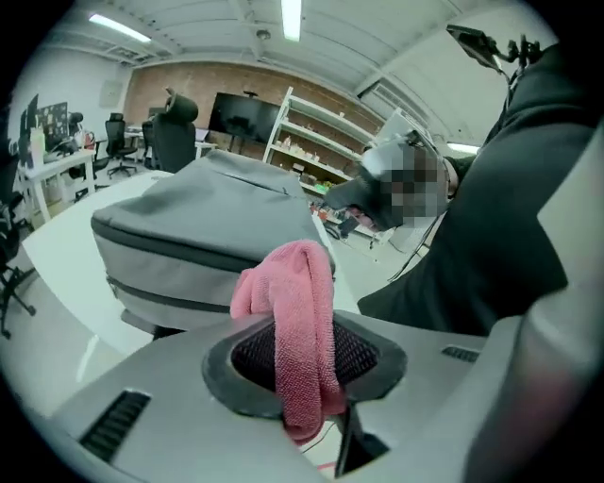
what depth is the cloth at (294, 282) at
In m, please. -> 0.08 m
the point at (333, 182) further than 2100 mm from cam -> Yes
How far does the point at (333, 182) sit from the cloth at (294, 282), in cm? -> 296 cm
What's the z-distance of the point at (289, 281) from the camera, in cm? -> 8 cm
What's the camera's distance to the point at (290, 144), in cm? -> 215 cm
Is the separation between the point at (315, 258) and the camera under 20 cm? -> Yes
